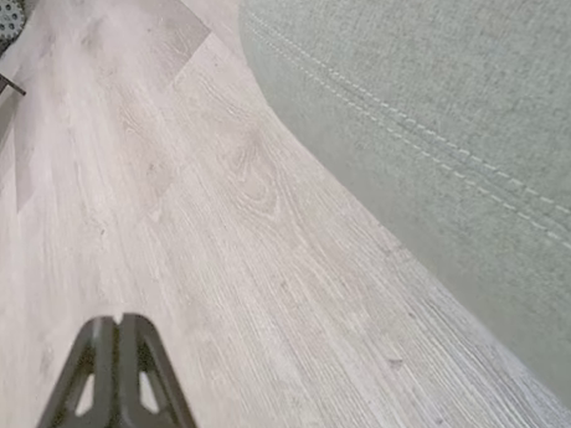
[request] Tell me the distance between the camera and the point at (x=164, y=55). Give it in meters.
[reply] 1.41 meters
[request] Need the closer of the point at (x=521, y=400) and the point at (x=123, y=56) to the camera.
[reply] the point at (x=521, y=400)
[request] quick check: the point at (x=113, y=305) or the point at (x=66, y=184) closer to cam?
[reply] the point at (x=113, y=305)
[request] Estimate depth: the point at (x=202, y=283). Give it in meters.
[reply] 0.90 meters
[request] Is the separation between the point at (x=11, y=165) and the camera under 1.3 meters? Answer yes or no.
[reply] no
